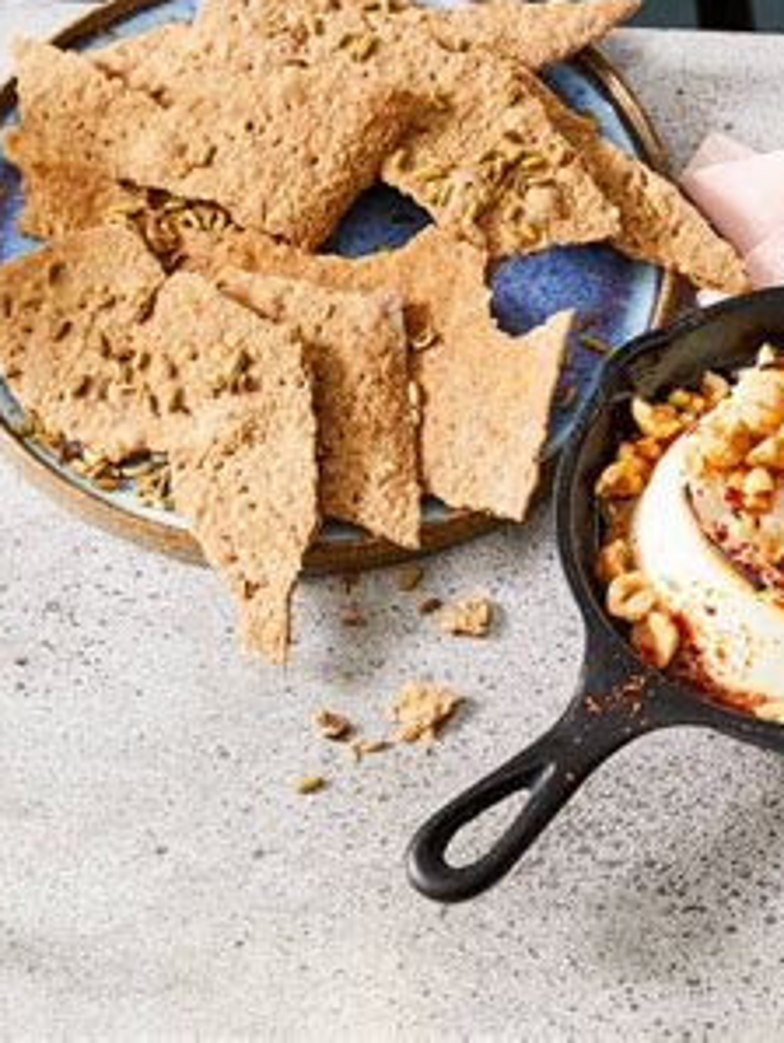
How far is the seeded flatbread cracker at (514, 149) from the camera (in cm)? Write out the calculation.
Edges: (412, 39), (548, 249)
Real size ≈ 10.7 cm
Size in pixels = √((548 − 412)² + (249 − 39)²) = 250 px
Focal length ≈ 3010 px
Distance = focal length × real size / size in pixels = 3010 × 10.7 / 250 = 128.8 cm
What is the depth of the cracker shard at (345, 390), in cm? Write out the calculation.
Edges: (285, 276), (412, 550)
Real size ≈ 12.2 cm
Size in pixels = √((412 − 285)² + (550 − 276)²) = 302 px
Distance = focal length × real size / size in pixels = 3010 × 12.2 / 302 = 121.6 cm
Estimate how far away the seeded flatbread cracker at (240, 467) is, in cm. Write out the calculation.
Edges: (208, 279), (269, 661)
Real size ≈ 15.3 cm
Size in pixels = √((269 − 208)² + (661 − 279)²) = 387 px
Distance = focal length × real size / size in pixels = 3010 × 15.3 / 387 = 119.0 cm
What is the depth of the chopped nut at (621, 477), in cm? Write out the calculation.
Edges: (598, 479), (646, 479)
Real size ≈ 1.9 cm
Size in pixels = 646 − 598 = 48 px
Distance = focal length × real size / size in pixels = 3010 × 1.9 / 48 = 119.1 cm
